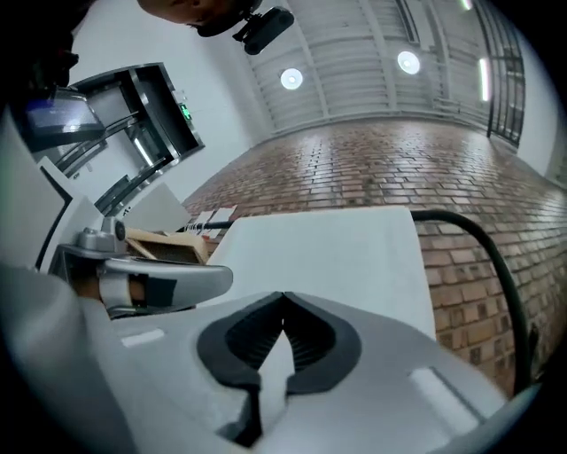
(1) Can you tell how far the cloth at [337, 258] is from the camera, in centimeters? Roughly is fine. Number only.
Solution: 20
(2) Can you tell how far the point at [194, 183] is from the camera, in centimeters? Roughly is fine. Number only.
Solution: 197
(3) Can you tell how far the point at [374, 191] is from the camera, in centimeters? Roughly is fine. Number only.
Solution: 58
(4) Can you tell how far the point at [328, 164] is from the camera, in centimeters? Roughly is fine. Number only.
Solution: 94
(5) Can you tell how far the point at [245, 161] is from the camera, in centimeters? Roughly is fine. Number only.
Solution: 200
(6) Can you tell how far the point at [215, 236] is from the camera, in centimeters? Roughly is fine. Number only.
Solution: 74
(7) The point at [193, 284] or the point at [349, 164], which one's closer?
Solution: point at [193, 284]
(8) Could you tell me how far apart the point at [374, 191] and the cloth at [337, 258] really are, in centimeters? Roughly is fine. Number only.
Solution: 57
